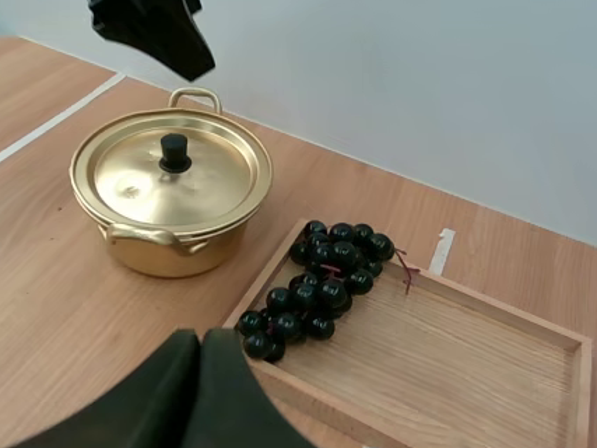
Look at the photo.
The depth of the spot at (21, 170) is 54.2 centimeters.
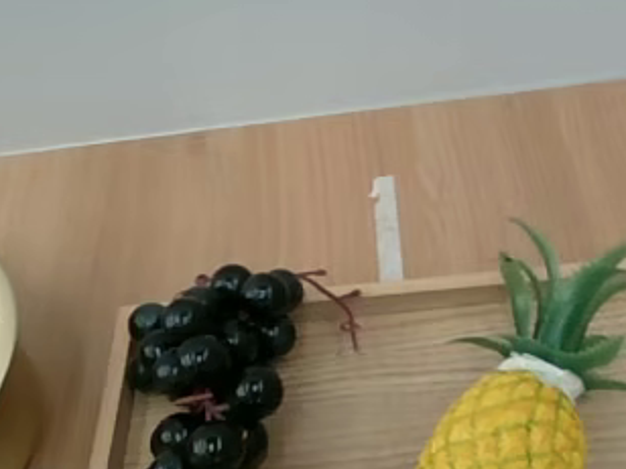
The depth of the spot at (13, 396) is 34.2 centimeters.
